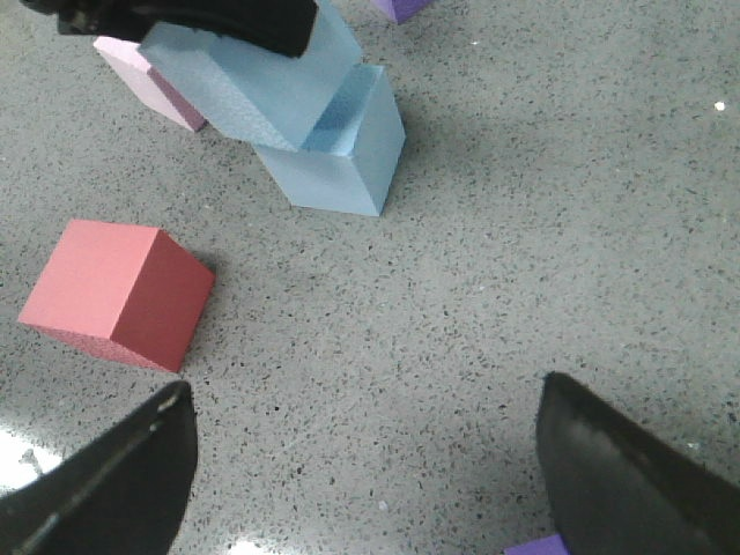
Question: depth of point <177, 510>
Measure in centimetres. Digits only.
Answer: 10.4

Question: what depth is point <46, 465> at
Measure in centimetres. Digits only.
Answer: 31.9

Question: Which is farther away in this picture, point <184, 118> or point <377, 133>?
Answer: point <184, 118>

Question: What's the depth to point <140, 532>, in centimetres? Digits only.
Answer: 8.9

Question: how far away is point <589, 309> from the camera in this shot
Measure in centimetres. Digits only.
Answer: 28.0

Question: Less than 70 centimeters from the camera: is that where point <213, 460> is? Yes or no?
Answer: yes

